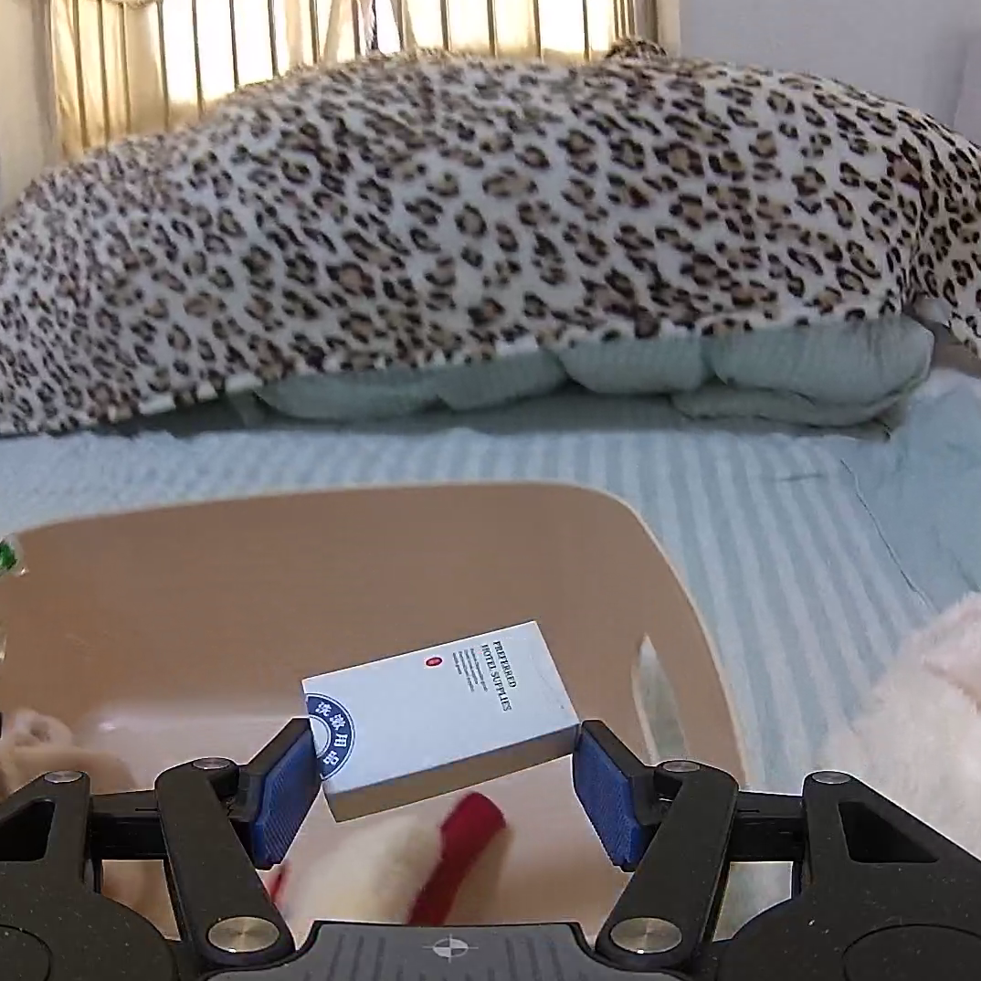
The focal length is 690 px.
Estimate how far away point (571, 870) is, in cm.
24.3
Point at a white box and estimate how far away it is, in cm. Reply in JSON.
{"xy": [409, 727], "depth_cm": 13.4}
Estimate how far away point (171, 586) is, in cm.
30.1
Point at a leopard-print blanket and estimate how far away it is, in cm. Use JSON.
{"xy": [419, 207], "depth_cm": 51.2}
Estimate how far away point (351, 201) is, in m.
0.520
